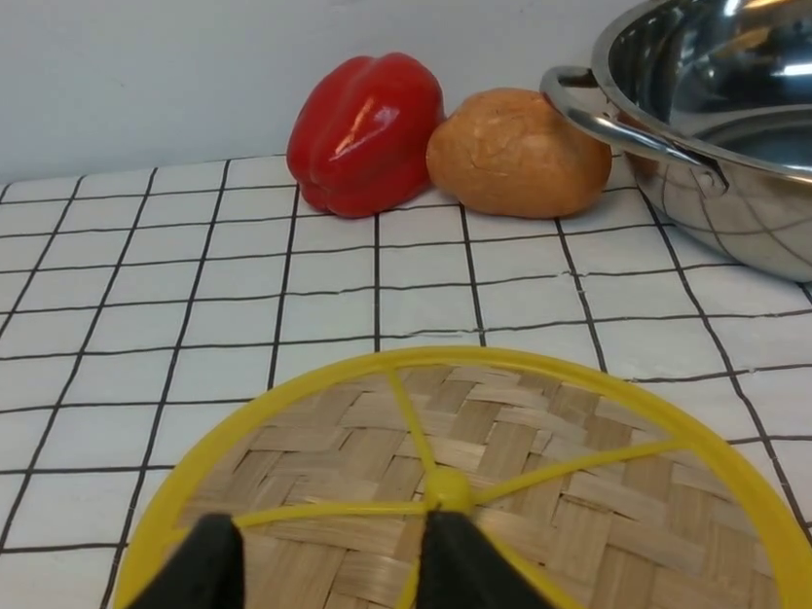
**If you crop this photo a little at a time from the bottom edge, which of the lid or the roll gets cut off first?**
the lid

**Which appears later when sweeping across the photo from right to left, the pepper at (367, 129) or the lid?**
the pepper

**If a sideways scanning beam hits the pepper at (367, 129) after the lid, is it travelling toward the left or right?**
left

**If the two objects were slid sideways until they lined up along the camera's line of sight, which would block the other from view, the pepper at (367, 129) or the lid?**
the lid

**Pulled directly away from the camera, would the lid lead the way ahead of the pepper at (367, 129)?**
no

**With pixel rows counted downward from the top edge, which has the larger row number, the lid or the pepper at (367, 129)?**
the lid

